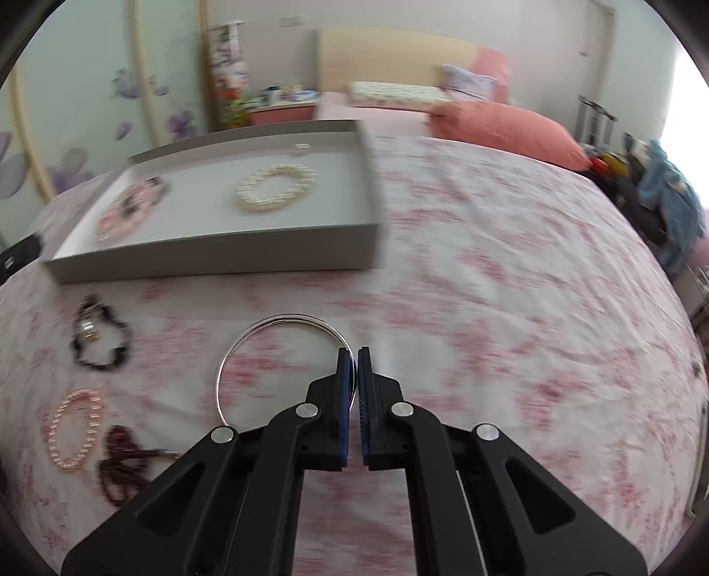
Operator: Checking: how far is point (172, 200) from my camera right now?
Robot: 224mm
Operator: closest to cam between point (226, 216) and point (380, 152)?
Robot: point (226, 216)
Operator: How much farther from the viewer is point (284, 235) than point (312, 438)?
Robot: 70mm
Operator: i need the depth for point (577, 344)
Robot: 133mm
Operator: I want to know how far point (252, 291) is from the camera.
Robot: 156mm
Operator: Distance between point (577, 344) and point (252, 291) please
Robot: 213mm
